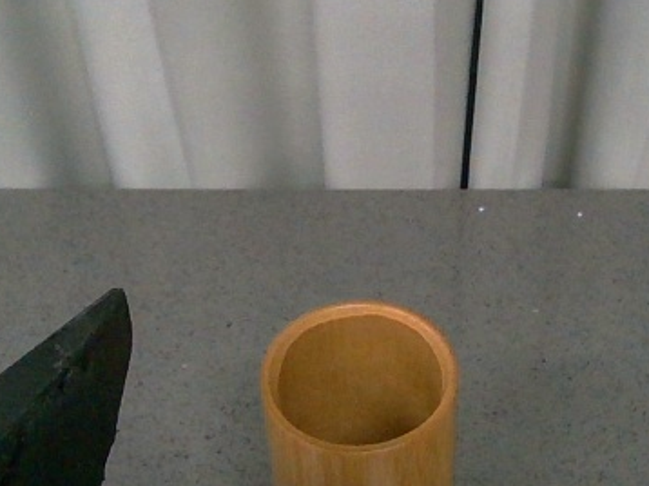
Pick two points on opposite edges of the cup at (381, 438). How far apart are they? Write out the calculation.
True size ~ 7.2 cm
Endpoints: (269, 438), (454, 438)
Size in the image = 454 - 269 = 185 px
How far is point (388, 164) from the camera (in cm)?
63.1
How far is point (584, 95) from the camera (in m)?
0.637
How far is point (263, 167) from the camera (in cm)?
65.9
